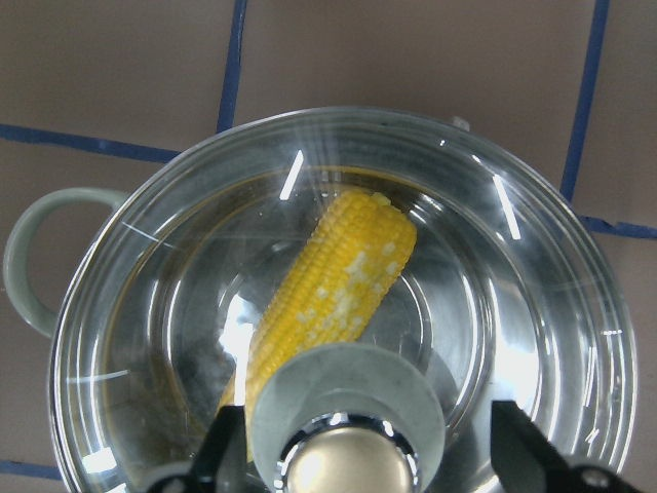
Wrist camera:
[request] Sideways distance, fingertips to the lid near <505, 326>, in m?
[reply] That's 0.086 m to the right.
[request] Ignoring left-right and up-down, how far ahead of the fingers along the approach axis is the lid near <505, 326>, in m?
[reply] Close to 0.110 m.
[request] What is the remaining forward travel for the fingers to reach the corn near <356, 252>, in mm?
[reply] 84 mm.
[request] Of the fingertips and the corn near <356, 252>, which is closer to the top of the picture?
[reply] The corn near <356, 252> is closer to the top edge than the fingertips.
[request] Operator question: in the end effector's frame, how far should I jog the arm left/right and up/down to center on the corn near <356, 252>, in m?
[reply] Shift 0.001 m to the right and 0.046 m up.
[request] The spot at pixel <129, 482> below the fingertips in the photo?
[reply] Yes.
